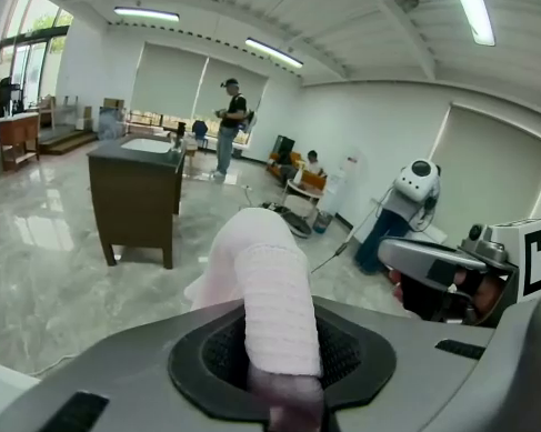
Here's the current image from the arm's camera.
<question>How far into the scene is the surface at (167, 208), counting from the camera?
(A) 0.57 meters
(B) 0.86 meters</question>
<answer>(B)</answer>
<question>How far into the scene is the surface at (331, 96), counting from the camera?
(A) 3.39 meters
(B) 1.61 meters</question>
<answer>(A)</answer>
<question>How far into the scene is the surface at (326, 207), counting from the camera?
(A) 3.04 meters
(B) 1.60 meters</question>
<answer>(A)</answer>
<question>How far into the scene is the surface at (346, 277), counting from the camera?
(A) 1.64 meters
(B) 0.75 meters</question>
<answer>(A)</answer>
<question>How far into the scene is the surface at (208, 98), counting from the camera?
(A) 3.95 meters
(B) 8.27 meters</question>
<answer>(A)</answer>
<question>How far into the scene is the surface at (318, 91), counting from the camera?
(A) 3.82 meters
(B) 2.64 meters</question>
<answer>(A)</answer>
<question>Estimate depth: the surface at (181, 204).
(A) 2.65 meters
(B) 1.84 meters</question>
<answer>(B)</answer>
